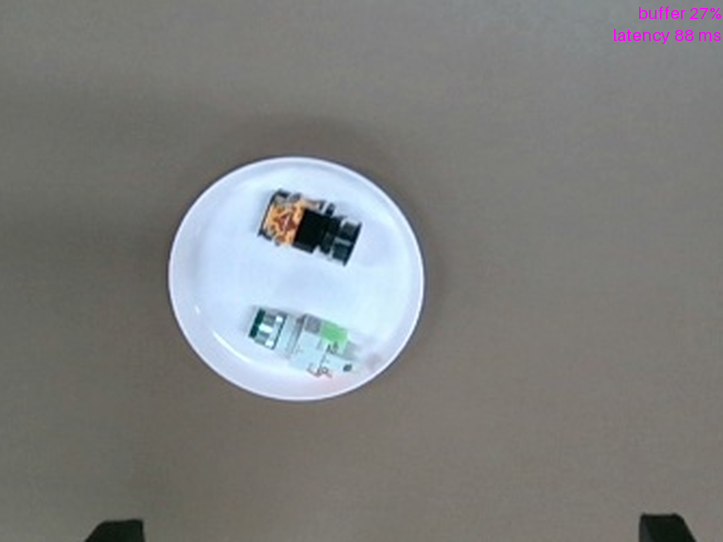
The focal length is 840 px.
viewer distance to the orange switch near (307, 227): 24.0 inches.
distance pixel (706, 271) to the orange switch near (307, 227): 12.0 inches.
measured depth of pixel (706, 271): 24.3 inches.
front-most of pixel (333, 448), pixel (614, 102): Pixel (614, 102).
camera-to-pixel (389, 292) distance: 24.7 inches.
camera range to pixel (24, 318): 25.7 inches.
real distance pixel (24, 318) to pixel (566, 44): 17.6 inches.
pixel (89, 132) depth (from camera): 24.0 inches.
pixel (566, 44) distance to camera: 22.6 inches.
